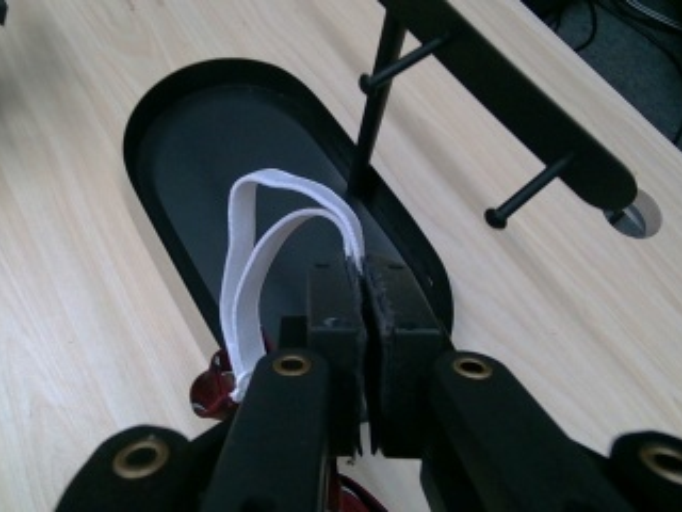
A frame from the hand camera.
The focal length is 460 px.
- What distance is the tray at (x=209, y=161) from the camera at, in centimetres? Answer in JSON.
- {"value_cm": 36.0}
- How far is the spot at (x=459, y=199) from where the picture was taken, in centimetres? Answer in JSON.
- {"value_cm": 37.5}
- How far apart are the tray at (x=209, y=161) and the spot at (x=60, y=154) in real space, point to point, in centimetres? Answer in JSON.
- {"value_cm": 11.9}
- In the actual world, the spot at (x=15, y=193) is how far from the spot at (x=47, y=105), in centimetres? Answer in JSON.
- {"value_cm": 8.5}
- Tell me how far into the scene the spot at (x=47, y=414) sits, measured from the camera. Use centimetres. Answer in JSON.
- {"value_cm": 27.9}
- distance from camera to the spot at (x=15, y=193), in centimetres? Answer in JSON.
- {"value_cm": 33.4}
- Which of these two is further from the camera: the spot at (x=348, y=58), the spot at (x=118, y=218)? Answer in JSON.
- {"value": "spot at (x=348, y=58)"}
